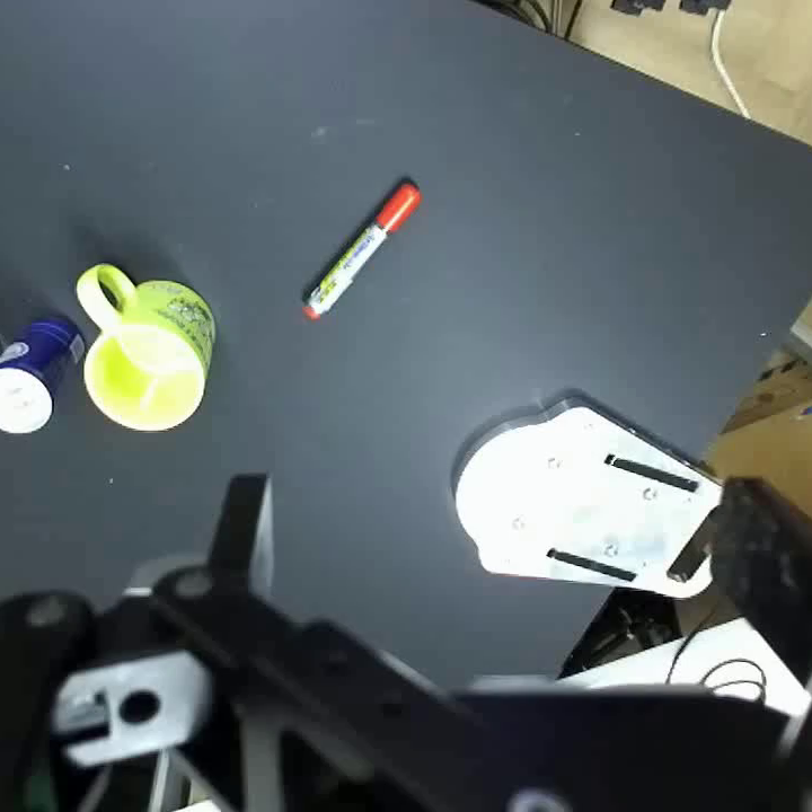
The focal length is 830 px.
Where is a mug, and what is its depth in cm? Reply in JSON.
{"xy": [151, 347], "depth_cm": 65.4}
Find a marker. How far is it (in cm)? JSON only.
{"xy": [356, 256], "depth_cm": 65.2}
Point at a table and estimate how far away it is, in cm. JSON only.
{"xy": [574, 247], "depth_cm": 67.1}
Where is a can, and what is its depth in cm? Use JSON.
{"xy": [37, 364], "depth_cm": 60.5}
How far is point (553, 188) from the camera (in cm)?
64.8
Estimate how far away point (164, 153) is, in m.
0.62
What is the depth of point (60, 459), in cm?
74.7
